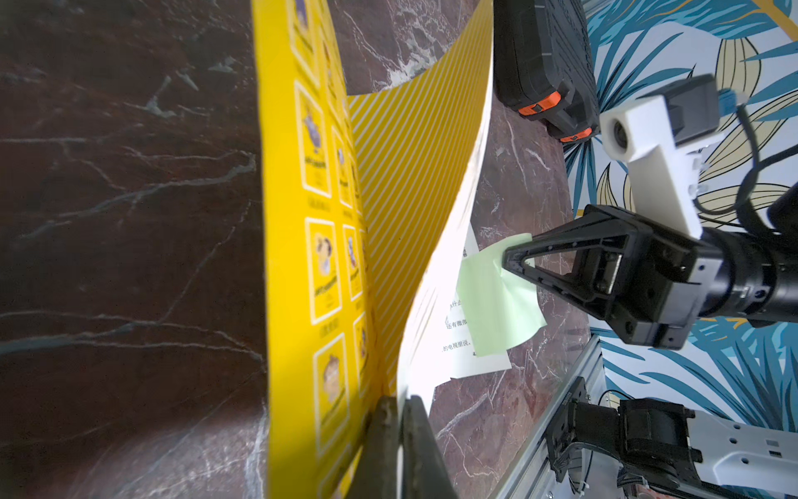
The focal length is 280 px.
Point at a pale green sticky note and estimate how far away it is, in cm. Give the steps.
Location: (497, 297)
Endpoints: (491, 245), (508, 348)
Span in pixels = sqrt((508 - 491)^2 + (348 - 245)^2) = 104 px
True span ≈ 8.3 cm
Depth = focal length * true span / span in pixels = 280 * 8.3 / 104 = 22.3 cm
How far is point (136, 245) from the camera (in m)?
0.12
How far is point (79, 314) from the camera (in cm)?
10.8
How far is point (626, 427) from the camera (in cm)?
38.7
